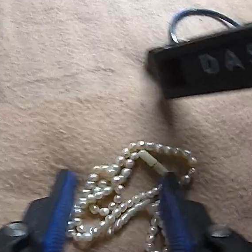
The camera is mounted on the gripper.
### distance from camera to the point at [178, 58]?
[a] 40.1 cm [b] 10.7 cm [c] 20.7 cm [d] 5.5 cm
b

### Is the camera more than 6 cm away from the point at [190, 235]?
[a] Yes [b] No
a

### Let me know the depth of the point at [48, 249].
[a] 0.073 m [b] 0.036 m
a

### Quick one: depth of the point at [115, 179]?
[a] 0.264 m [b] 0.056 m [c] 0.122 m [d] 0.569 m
c

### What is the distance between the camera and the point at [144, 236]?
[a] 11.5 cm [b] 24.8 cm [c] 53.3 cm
a

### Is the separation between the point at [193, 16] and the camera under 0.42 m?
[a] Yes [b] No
a

